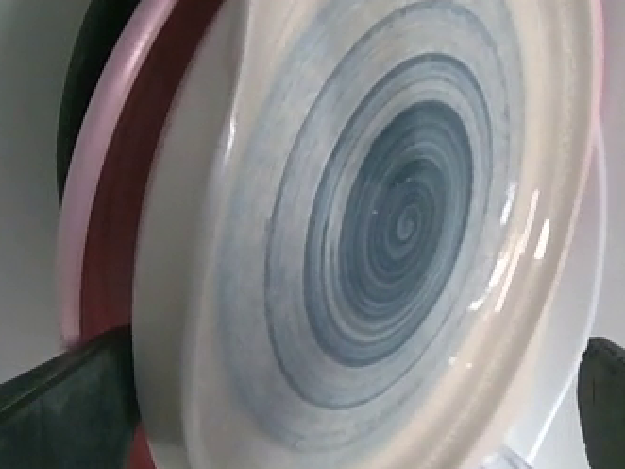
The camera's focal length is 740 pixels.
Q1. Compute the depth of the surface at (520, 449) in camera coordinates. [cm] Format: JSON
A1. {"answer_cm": 35.2}

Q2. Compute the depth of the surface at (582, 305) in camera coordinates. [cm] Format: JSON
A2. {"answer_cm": 29.7}

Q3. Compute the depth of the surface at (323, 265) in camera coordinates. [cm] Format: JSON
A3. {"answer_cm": 17.6}

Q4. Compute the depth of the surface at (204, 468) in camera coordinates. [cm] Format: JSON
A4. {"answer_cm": 14.7}

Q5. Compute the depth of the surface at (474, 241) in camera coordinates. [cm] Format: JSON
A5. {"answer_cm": 22.8}

